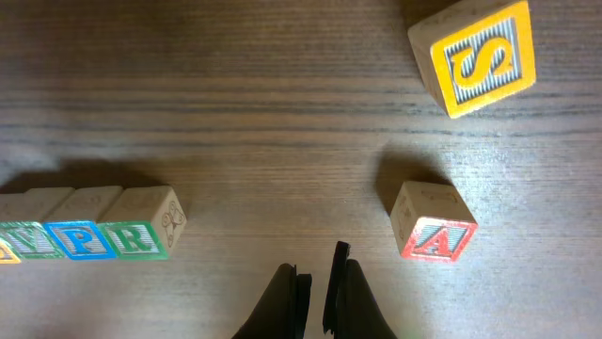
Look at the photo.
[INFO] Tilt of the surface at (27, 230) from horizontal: 6°
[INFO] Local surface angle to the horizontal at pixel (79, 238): 0°
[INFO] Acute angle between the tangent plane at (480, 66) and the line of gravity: 89°
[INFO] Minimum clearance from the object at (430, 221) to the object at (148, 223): 4.9 inches
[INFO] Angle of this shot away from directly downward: 35°
